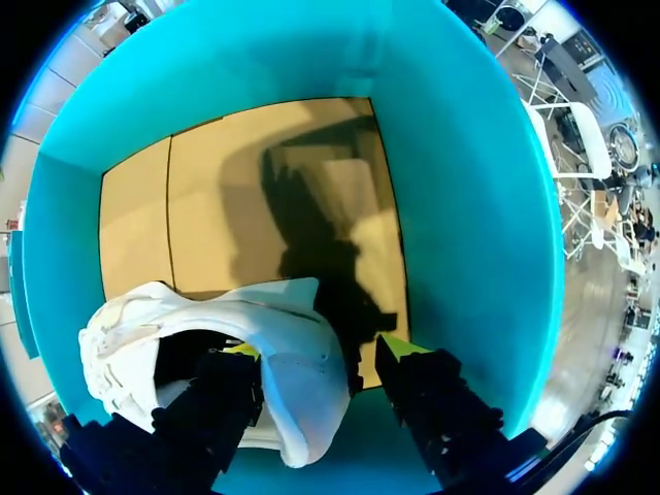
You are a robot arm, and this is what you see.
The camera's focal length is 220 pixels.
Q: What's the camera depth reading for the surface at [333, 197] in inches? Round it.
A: Around 7 in.
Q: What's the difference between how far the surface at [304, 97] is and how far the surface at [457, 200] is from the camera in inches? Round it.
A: Around 3 in.
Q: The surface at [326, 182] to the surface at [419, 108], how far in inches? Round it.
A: Around 4 in.
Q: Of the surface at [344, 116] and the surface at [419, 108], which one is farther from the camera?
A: The surface at [344, 116].
